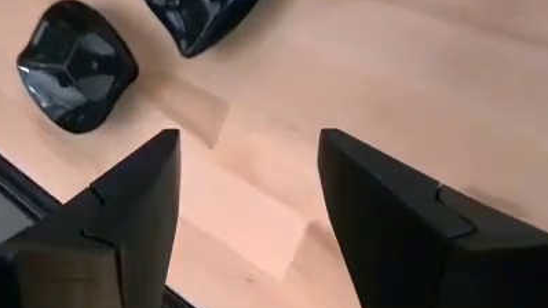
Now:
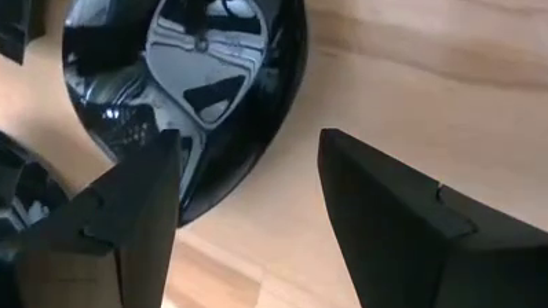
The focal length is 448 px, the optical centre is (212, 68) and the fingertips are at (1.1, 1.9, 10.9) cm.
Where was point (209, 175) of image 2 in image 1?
[211, 35]
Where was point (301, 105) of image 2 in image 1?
[267, 0]
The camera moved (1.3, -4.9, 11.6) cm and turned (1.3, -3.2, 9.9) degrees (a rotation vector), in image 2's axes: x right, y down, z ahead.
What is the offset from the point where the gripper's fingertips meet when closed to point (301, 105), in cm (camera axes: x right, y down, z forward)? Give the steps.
In image 1: (267, 0)
Lens distortion: small
Without the rotation = (267, 0) rotated by (-1.3, 3.2, -9.9) degrees = (281, -1)
Shift in y = -1 - 105 = -106 px
Pixels from centre = -1 - 68 = -69 px
Depth = (focal length · move down - pixels from centre · move ahead) / shift = (448 · (-4.9) - (-69) · 11.6) / (-106) = (-2195.2 - (-800.4)) / (-106) = -1394.8 / (-106) = 13.2 cm
Right of the camera = (x - centre x) · depth / focal length = (301 - 212) · 13.2 / 448 = 2.6 cm
Down from the camera = (y - centre y) · depth / focal length = (105 - 68) · 13.2 / 448 = 1.1 cm
Offset = (right, down, depth) - fingertips = (2.6, 1.1, 13.2) - (1.1, 1.9, 10.9) = (1.5, -0.8, 2.3) cm
Is that point where the fingertips would close? no
